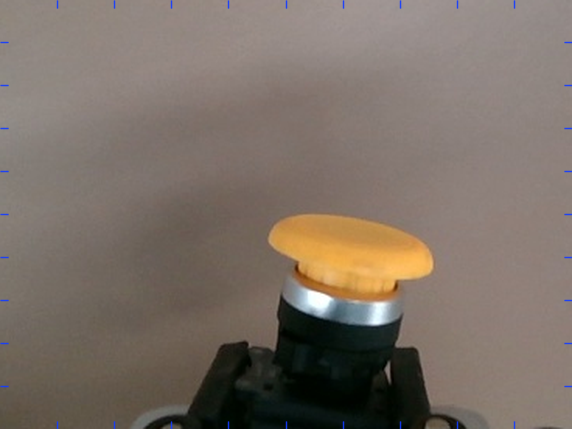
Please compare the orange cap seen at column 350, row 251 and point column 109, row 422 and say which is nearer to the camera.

orange cap seen at column 350, row 251

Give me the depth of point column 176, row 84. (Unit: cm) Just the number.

40.7

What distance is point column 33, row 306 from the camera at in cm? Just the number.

46.3

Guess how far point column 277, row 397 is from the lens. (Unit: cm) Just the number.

14.4

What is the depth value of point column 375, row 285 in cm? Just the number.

14.3

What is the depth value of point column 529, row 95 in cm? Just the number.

38.3

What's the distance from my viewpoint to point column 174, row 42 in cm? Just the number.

39.9

